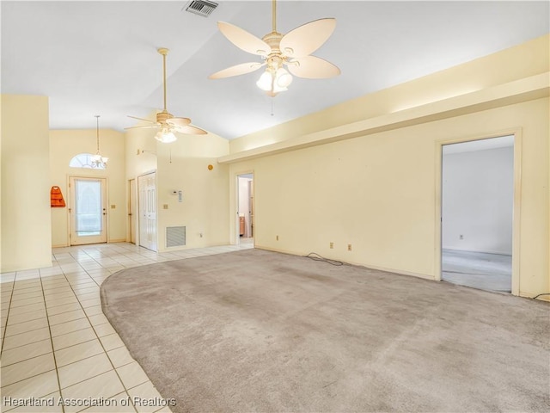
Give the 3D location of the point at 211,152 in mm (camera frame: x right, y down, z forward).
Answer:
(-1869, -1590, 7824)

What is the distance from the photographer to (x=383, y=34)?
3.38 m

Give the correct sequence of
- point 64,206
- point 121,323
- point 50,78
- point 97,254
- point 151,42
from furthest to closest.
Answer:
1. point 64,206
2. point 97,254
3. point 50,78
4. point 151,42
5. point 121,323

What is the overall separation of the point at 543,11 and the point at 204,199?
7.14 meters

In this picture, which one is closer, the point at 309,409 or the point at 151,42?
the point at 309,409

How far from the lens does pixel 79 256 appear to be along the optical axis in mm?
6309

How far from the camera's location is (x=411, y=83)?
14.0ft

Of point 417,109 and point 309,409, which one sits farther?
point 417,109

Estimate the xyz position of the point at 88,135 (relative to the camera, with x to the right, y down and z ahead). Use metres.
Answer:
(-5.79, -2.20, 8.19)

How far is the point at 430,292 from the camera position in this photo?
3.67m

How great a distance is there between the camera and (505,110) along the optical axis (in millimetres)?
3559

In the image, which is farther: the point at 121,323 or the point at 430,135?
the point at 430,135

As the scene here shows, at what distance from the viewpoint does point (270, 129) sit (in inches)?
273

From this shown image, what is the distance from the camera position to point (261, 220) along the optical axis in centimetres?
738

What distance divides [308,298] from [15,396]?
9.04ft

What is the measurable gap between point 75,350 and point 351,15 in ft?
14.6

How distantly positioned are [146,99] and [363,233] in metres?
5.45

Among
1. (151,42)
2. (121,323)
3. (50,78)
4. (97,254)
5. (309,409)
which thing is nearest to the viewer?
(309,409)

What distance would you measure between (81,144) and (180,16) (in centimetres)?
683

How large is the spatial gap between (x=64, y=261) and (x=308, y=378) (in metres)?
6.15

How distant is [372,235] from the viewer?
16.3ft

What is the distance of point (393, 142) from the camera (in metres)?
4.67

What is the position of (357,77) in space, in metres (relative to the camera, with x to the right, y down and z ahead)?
(1.36, -2.14, 4.37)
